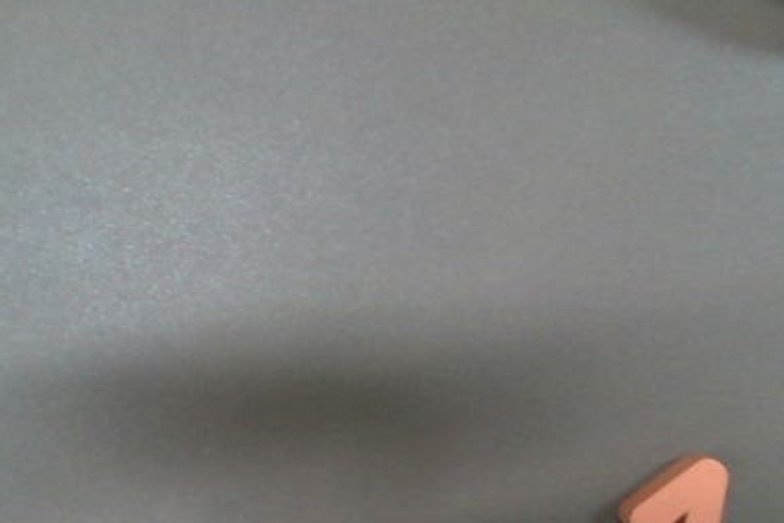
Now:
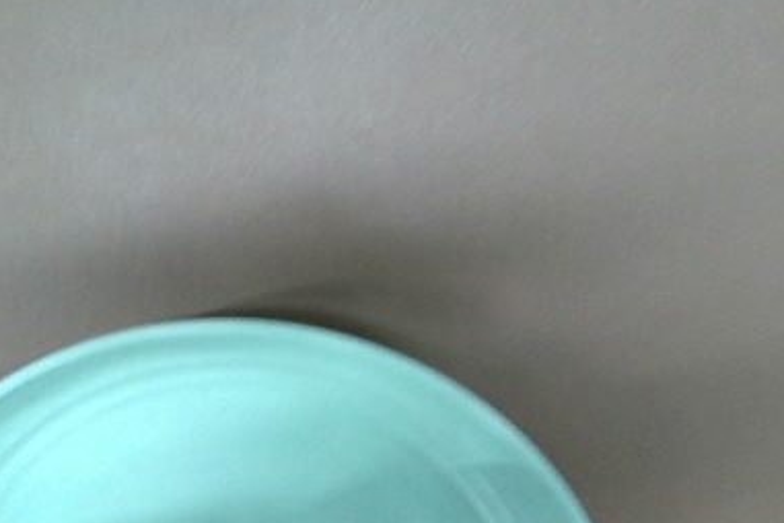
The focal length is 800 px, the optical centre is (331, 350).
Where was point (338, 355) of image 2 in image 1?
out of view
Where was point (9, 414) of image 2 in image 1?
out of view
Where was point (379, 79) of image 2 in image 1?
out of view
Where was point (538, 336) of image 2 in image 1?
out of view
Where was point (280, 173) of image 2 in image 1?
out of view
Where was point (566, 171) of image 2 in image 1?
out of view
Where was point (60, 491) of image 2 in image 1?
out of view
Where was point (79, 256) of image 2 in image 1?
out of view
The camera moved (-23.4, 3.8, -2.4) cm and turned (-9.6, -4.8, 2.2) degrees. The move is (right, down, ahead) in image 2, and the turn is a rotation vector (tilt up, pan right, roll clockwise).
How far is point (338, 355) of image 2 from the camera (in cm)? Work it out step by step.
In image 1: out of view, so can't triangulate
Depth ~ 18.2 cm
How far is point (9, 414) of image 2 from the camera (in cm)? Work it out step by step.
In image 1: out of view, so can't triangulate
Depth ~ 18.7 cm
